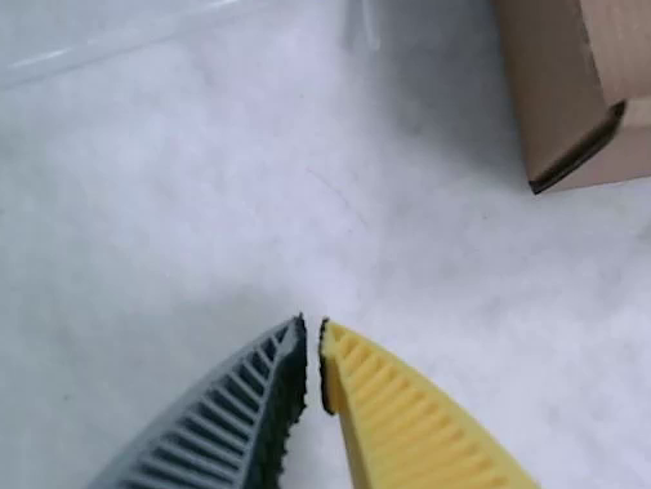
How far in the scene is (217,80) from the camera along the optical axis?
160 millimetres

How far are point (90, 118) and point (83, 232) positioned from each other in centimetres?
3.2

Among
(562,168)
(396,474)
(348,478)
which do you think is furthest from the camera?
(348,478)

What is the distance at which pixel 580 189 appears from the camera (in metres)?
0.145

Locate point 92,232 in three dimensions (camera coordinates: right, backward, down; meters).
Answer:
(-0.062, -0.159, -0.003)

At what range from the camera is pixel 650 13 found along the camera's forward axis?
142 mm

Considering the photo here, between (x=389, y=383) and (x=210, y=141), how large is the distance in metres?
0.085

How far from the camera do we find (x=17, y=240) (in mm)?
161

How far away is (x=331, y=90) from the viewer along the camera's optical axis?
15.6 centimetres

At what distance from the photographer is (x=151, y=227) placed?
0.157 metres

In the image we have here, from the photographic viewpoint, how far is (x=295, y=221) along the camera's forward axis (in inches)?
6.00

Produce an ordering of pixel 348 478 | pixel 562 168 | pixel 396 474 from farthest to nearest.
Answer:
pixel 348 478, pixel 562 168, pixel 396 474

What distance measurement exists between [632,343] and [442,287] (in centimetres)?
4.7

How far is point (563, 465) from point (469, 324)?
3.9cm

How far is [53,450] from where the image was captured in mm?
152

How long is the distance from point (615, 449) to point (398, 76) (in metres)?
0.107

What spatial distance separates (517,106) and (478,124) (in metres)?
0.010

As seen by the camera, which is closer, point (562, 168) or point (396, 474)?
point (396, 474)

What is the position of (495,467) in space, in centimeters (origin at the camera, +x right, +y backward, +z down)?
(2.5, -8.6, 3.3)

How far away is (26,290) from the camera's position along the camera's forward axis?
0.520ft

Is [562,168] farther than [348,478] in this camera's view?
No

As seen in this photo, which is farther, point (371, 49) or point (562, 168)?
point (371, 49)

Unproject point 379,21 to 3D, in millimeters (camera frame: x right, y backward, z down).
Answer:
(15, -157, -60)
